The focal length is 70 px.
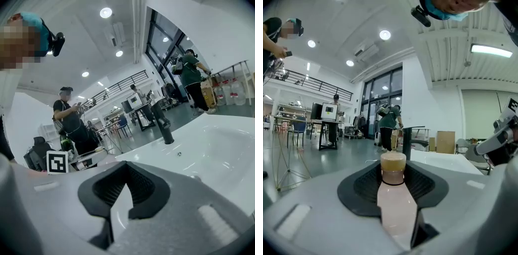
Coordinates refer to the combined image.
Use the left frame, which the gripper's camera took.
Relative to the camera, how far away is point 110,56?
13.689ft

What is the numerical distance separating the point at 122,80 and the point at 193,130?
255.09 inches

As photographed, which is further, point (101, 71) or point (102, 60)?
point (101, 71)

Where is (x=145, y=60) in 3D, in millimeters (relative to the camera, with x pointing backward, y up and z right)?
(-4202, 4741, 1277)

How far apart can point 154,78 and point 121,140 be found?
4.968m

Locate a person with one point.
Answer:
[69, 124]

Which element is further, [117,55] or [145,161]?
[117,55]

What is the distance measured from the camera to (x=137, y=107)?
229.3 cm

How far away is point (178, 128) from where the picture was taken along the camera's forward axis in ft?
4.509

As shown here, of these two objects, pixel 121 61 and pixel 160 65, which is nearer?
pixel 160 65

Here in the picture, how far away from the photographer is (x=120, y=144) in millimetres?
2209

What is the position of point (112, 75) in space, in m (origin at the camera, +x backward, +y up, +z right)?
(-5.568, 4.455, -1.258)

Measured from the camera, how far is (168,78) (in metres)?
3.494

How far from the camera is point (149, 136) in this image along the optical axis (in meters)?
1.717

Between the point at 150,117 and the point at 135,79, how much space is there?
172.15 inches

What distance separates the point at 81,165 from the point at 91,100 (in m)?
7.280

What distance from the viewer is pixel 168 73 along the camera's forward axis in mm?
3210

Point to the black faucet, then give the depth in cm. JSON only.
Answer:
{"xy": [165, 131], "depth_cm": 28.6}

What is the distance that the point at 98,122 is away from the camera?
20.746 ft
